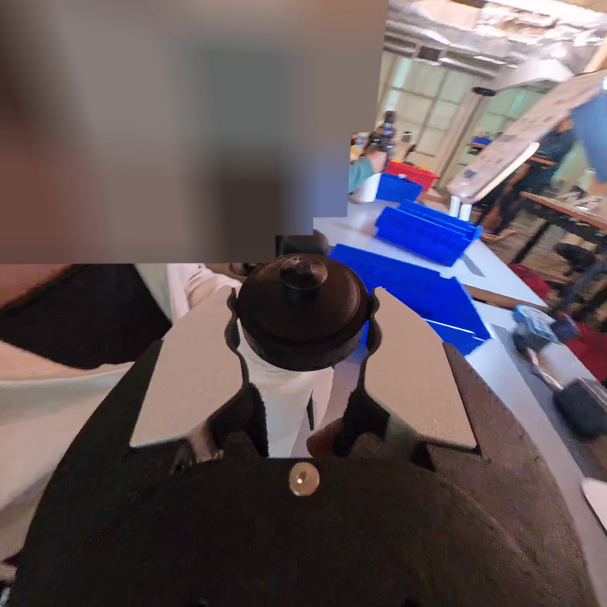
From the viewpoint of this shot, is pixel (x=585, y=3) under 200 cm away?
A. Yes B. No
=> B
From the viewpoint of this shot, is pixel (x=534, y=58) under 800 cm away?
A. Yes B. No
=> A
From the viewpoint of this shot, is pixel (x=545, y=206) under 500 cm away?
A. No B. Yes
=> B
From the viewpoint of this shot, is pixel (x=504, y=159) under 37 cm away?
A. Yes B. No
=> B
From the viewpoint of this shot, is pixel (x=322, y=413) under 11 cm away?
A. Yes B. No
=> B
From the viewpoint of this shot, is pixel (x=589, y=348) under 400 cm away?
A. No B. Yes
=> B
